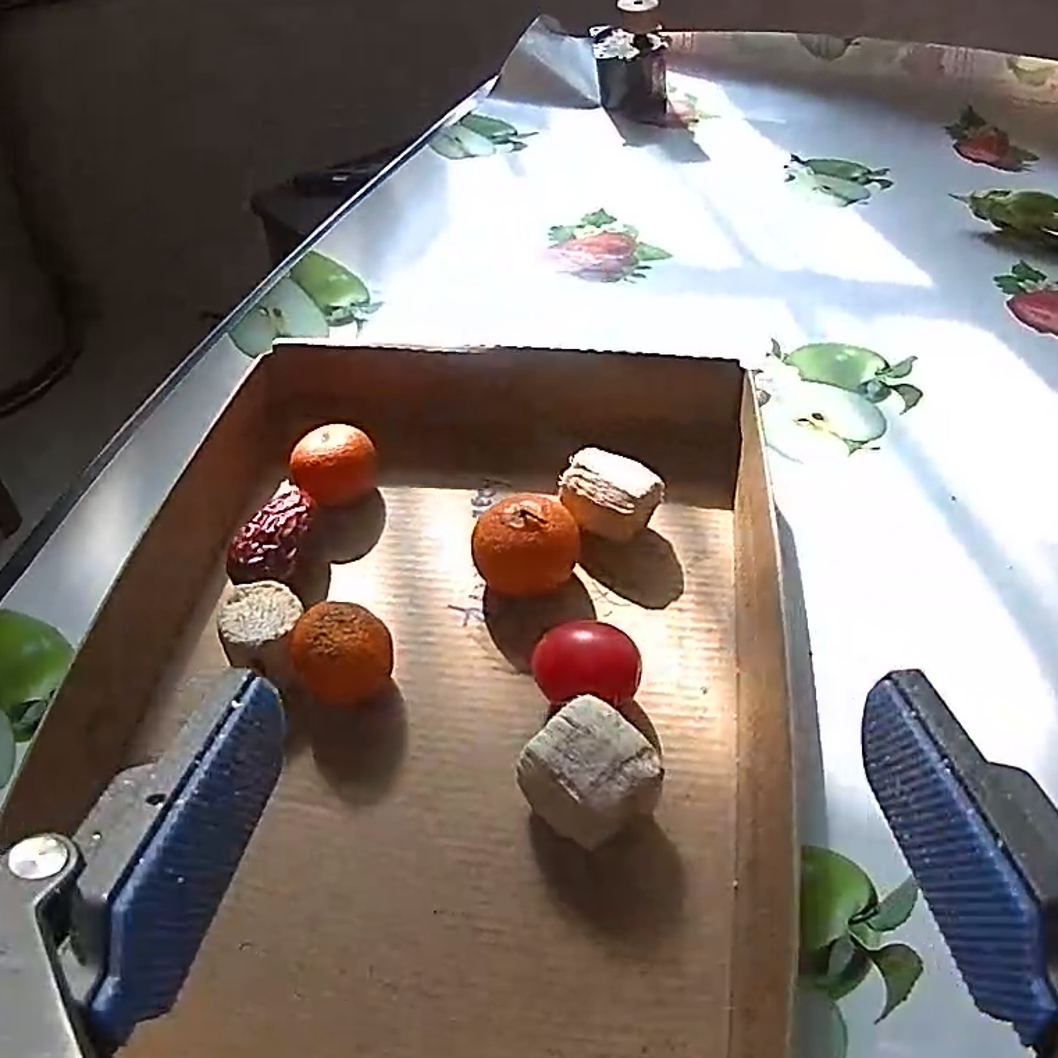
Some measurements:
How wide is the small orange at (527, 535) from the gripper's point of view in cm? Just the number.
3.5
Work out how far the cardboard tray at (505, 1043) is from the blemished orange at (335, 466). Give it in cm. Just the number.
20.7
